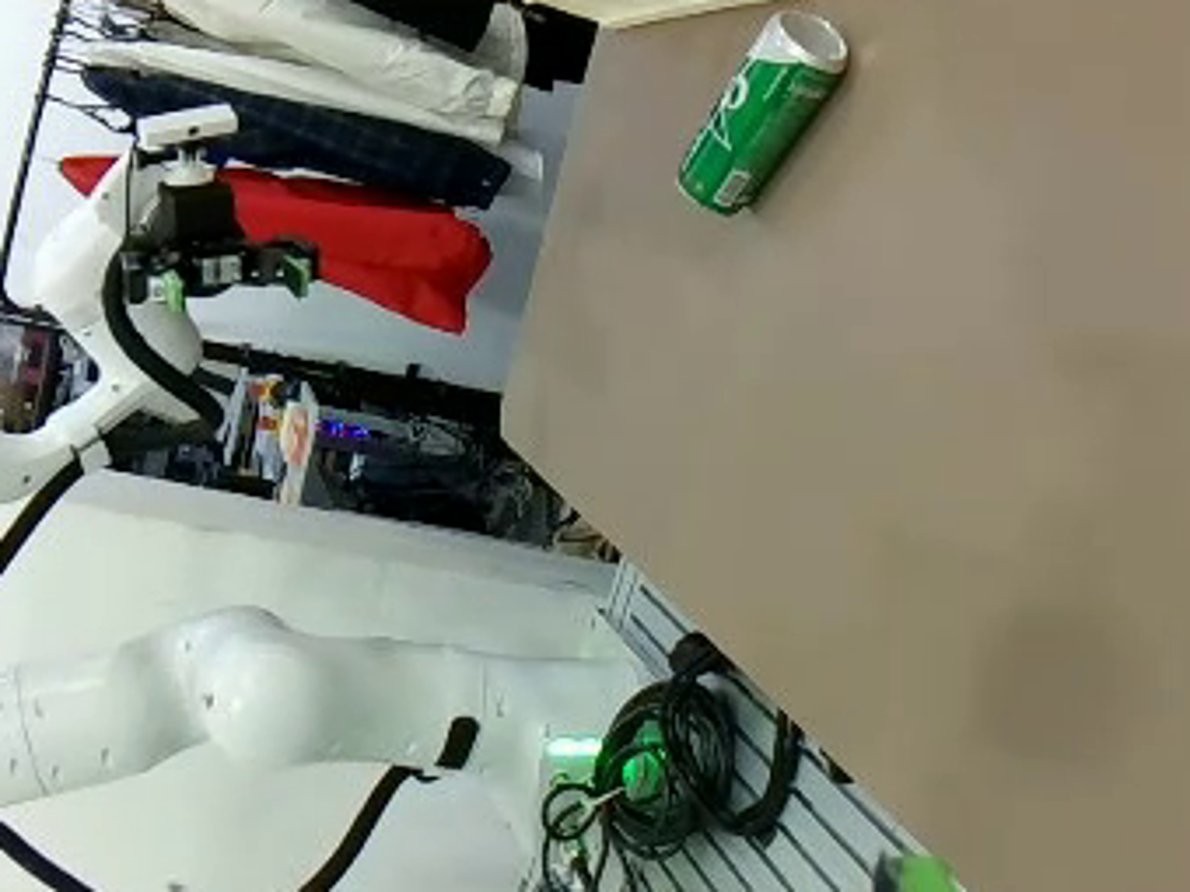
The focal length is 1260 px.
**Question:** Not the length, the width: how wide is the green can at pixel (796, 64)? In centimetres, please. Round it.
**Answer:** Around 5 centimetres

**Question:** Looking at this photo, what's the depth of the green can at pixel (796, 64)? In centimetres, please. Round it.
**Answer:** Around 69 centimetres

